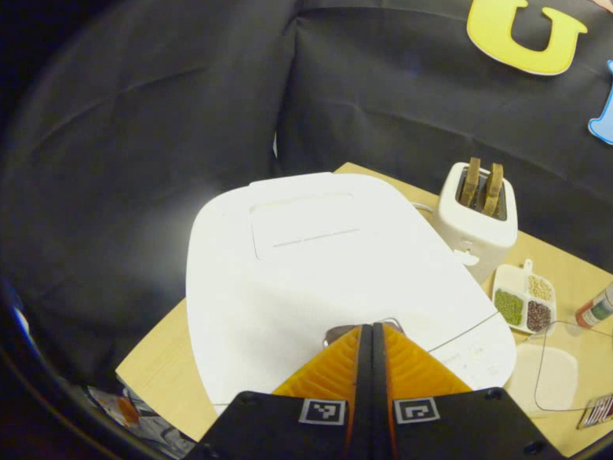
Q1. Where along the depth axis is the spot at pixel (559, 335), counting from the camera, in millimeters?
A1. Approx. 262 mm.

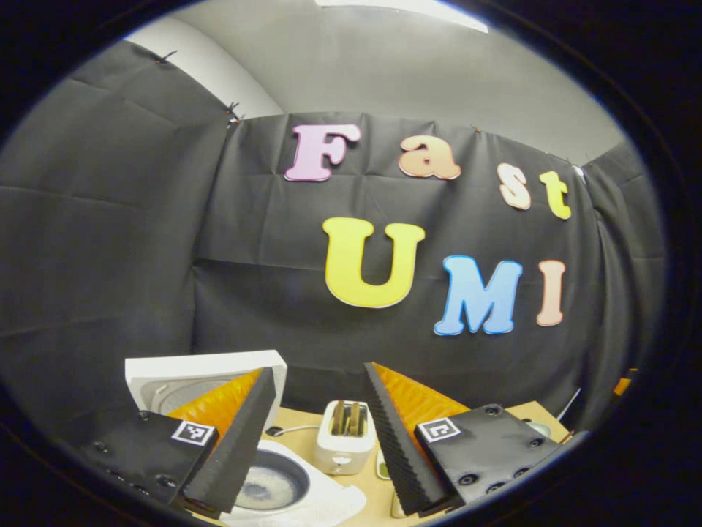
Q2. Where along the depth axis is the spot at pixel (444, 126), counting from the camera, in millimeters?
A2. Approx. 837 mm.

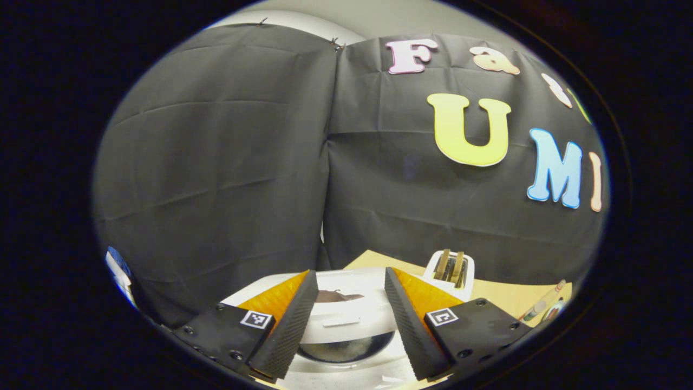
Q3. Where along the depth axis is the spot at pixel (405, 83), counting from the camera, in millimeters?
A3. Approx. 512 mm.

